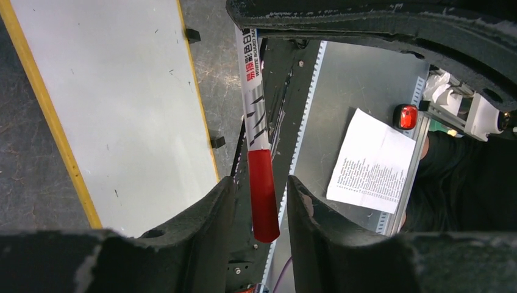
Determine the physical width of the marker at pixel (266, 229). 1.0 cm
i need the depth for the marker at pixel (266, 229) 12.0 cm
